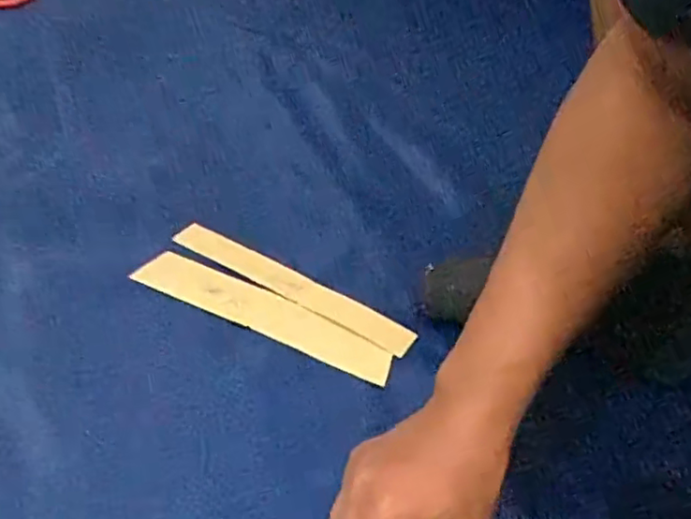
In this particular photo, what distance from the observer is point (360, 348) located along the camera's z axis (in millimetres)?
521

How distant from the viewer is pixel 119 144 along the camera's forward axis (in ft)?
3.604

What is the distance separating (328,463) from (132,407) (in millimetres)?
167

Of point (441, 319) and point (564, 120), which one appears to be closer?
point (564, 120)

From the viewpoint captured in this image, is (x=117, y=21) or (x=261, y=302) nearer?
(x=261, y=302)

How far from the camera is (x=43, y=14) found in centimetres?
104.2

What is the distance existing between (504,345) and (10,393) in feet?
1.277

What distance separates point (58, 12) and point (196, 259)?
0.723m

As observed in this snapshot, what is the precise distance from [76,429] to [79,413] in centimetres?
1.2

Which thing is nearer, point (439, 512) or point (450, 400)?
point (439, 512)

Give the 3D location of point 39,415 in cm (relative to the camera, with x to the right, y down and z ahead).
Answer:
(-24.2, 12.4, 49.4)

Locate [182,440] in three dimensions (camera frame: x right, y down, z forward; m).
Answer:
(-0.131, 0.146, 0.502)

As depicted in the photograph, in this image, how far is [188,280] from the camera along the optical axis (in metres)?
0.555

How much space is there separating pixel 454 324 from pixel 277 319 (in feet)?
0.507

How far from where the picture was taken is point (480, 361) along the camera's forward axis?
359mm

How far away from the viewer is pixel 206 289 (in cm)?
55.1

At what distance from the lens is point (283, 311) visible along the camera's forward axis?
0.543 metres

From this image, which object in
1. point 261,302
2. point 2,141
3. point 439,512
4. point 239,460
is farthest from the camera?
point 2,141

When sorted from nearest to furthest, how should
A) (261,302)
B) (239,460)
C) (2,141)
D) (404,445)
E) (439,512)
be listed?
(439,512) < (404,445) < (239,460) < (261,302) < (2,141)

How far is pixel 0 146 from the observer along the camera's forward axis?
0.980m

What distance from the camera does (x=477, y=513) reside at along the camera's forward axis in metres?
0.327

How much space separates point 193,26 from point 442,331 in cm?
77.4

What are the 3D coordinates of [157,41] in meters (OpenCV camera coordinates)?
(-0.319, -0.370, 1.060)
